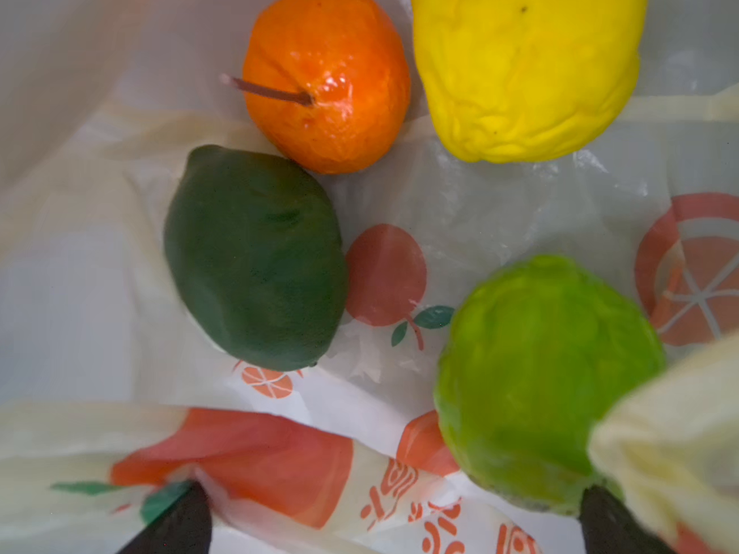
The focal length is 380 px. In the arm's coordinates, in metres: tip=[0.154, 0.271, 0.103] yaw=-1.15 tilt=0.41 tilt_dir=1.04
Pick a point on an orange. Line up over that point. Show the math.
Orange: pixel (327, 50)
Where the gripper would land: (428, 417)
Error right in the image ≈ -0.037 m
Error up in the image ≈ 0.122 m
Image right, in the arm's axes = (cos(yaw), sin(yaw)) = (cos(-1.15), sin(-1.15)) = (0.408, -0.913)
Image up, in the arm's axes = (-sin(yaw), cos(yaw)) = (0.913, 0.408)
Move = error right * image right + error up * image up = -0.037 * (0.408, -0.913) + 0.122 * (0.913, 0.408) = (0.096, 0.084) m
Target = tip + move = (0.154, 0.271) + (0.096, 0.084) = (0.250, 0.355) m
Length of the move = sqrt(0.096^2 + 0.084^2) = 0.128 m
Lined up before the move (within 0.02 m)? 0.128 >= 0.02, so no
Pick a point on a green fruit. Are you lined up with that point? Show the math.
Green fruit: pixel (251, 234)
Where the gripper would land: (428, 417)
Error right in the image ≈ -0.060 m
Error up in the image ≈ 0.063 m
Image right, in the arm's axes = (cos(yaw), sin(yaw)) = (cos(-1.15), sin(-1.15)) = (0.408, -0.913)
Image up, in the arm's axes = (-sin(yaw), cos(yaw)) = (0.913, 0.408)
Move = error right * image right + error up * image up = -0.060 * (0.408, -0.913) + 0.063 * (0.913, 0.408) = (0.033, 0.080) m
Target = tip + move = (0.154, 0.271) + (0.033, 0.080) = (0.187, 0.351) m
Length of the move = sqrt(0.033^2 + 0.080^2) = 0.087 m
Lined up (within 0.02 m)? 0.087 >= 0.02, so no
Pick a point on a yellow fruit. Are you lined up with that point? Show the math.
Yellow fruit: pixel (527, 32)
Where the gripper would land: (428, 417)
Error right in the image ≈ 0.028 m
Error up in the image ≈ 0.111 m
Image right, in the arm's axes = (cos(yaw), sin(yaw)) = (cos(-1.15), sin(-1.15)) = (0.408, -0.913)
Image up, in the arm's axes = (-sin(yaw), cos(yaw)) = (0.913, 0.408)
Move = error right * image right + error up * image up = 0.028 * (0.408, -0.913) + 0.111 * (0.913, 0.408) = (0.113, 0.020) m
Target = tip + move = (0.154, 0.271) + (0.113, 0.020) = (0.267, 0.291) m
Length of the move = sqrt(0.113^2 + 0.020^2) = 0.115 m
Lined up (within 0.02 m)? 0.115 >= 0.02, so no
